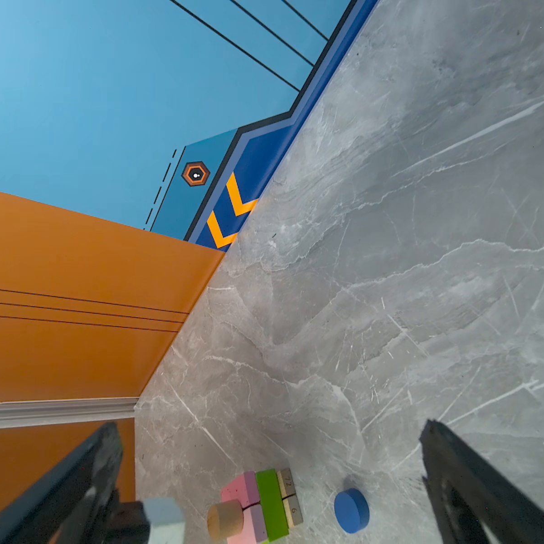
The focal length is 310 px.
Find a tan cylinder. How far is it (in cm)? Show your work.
Pixel: (225, 516)
Edge pixels: (207, 524), (243, 516)
Apparent size = √((243 − 207)² + (524 − 516)²) = 37 px
True size ≈ 3.9 cm
Depth = focal length × true size ÷ apparent size = 310 × 3.9 ÷ 37 = 32.7 cm
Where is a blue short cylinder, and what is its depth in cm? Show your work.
Pixel: (352, 507)
Edge pixels: (336, 516), (368, 505)
Apparent size = √((368 − 336)² + (516 − 505)²) = 34 px
True size ≈ 3.2 cm
Depth = focal length × true size ÷ apparent size = 310 × 3.2 ÷ 34 = 29.2 cm
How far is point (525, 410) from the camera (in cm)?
20.9
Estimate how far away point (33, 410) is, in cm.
78.7
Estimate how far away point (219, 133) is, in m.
0.49
